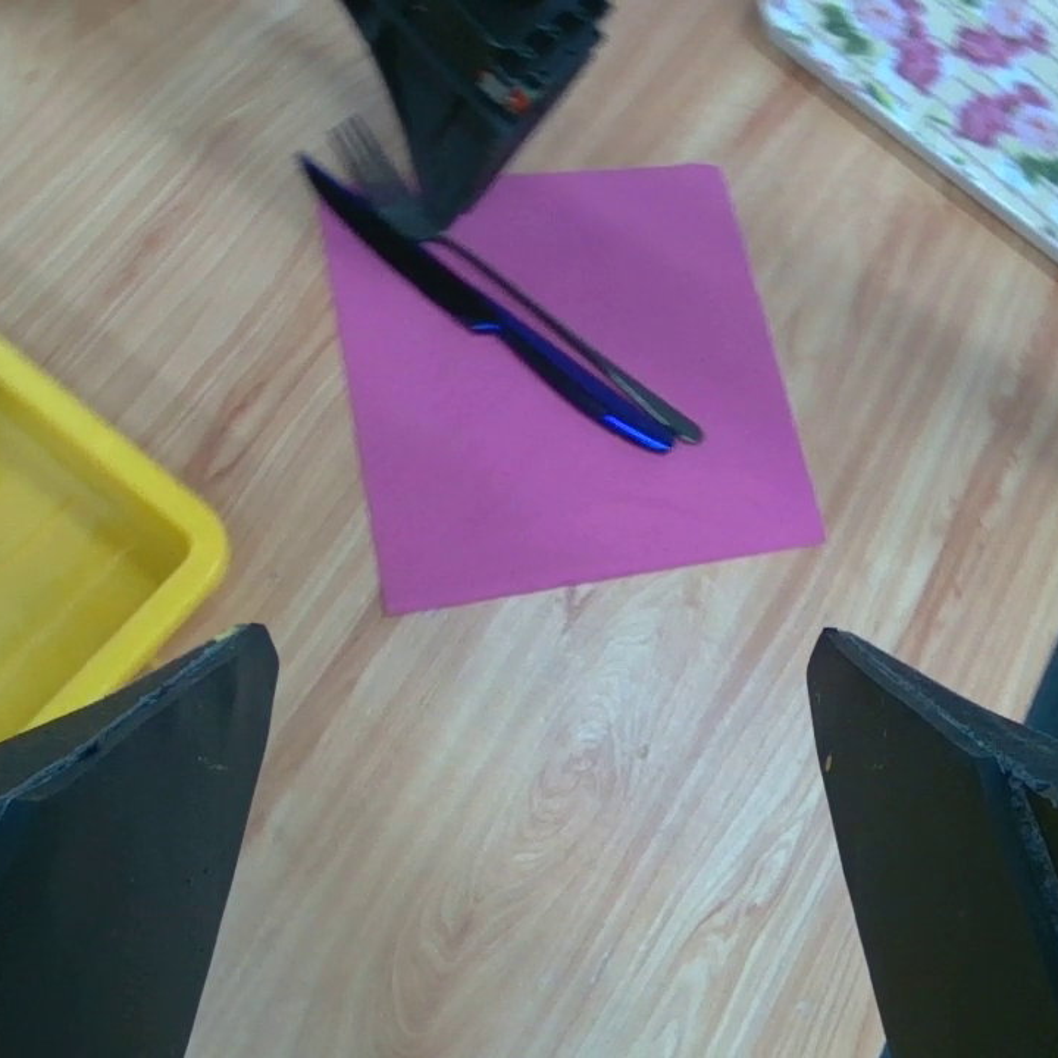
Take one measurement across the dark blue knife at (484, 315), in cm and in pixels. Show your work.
Actual span ≈ 19.8 cm
Edges: (314, 188), (664, 450)
Span in pixels = √((664 − 314)² + (450 − 188)²) = 437 px
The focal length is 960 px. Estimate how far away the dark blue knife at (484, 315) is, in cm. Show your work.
Depth = focal length × actual span / span in pixels = 960 × 19.8 / 437 = 43.5 cm
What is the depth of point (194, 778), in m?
0.116
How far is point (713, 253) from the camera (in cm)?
46.5
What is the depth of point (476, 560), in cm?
40.2
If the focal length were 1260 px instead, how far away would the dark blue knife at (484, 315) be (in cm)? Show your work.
Depth = focal length × actual span / span in pixels = 1260 × 19.8 / 437 = 57.1 cm
